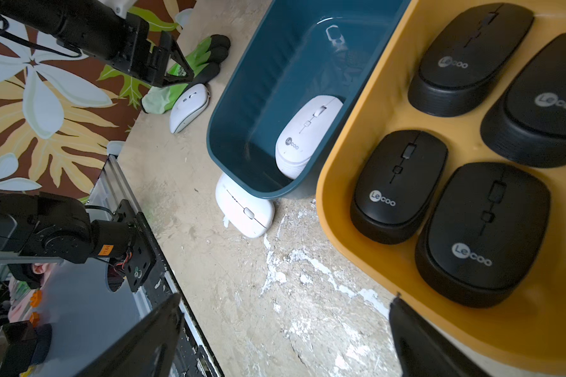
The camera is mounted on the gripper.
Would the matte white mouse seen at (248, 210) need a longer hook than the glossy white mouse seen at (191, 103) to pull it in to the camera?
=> no
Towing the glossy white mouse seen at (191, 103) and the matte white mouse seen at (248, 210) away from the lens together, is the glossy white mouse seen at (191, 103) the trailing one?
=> no
